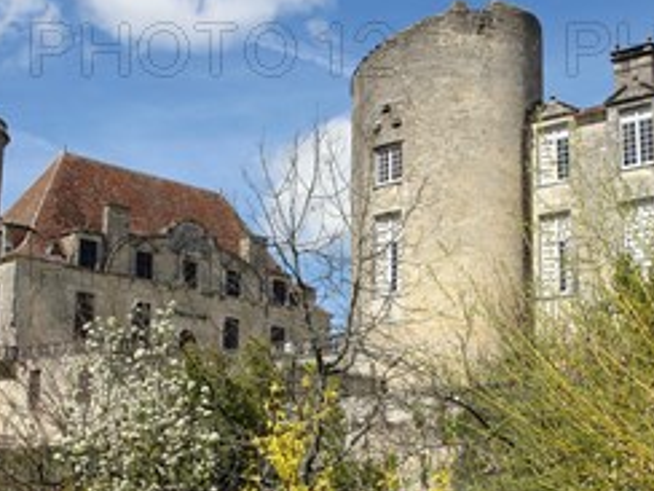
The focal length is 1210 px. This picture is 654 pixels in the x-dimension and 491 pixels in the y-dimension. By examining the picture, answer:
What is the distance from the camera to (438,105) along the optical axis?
2669 cm

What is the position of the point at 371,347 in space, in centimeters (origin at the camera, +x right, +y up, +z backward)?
(67, -155, -1832)

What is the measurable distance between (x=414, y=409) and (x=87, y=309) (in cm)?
3527

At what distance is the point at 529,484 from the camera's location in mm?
10885

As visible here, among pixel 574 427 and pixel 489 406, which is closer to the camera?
pixel 574 427

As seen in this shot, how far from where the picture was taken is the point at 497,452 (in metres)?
13.5

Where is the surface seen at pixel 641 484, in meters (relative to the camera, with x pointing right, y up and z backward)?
(2.54, -1.93, -9.71)

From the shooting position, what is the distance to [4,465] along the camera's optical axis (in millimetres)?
23559

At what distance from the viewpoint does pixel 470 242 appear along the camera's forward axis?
26.0 meters

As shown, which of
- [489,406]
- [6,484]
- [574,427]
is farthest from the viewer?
[6,484]

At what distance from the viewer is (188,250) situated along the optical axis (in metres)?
53.3

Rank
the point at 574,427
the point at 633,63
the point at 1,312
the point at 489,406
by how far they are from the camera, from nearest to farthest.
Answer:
the point at 574,427 → the point at 489,406 → the point at 633,63 → the point at 1,312

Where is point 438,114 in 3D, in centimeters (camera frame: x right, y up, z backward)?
(241, 284, -2666)

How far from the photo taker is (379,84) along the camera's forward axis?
27.9 meters

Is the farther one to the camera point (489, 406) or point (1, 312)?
point (1, 312)

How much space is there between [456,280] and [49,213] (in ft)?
99.9

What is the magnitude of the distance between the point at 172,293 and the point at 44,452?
2785 centimetres

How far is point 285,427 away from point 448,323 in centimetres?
1727

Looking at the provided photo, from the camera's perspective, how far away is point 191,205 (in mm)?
56524

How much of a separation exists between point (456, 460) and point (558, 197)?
50.0 ft

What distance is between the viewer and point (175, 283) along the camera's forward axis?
52.0 meters

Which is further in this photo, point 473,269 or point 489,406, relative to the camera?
point 473,269

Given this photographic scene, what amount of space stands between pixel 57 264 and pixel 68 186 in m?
5.27
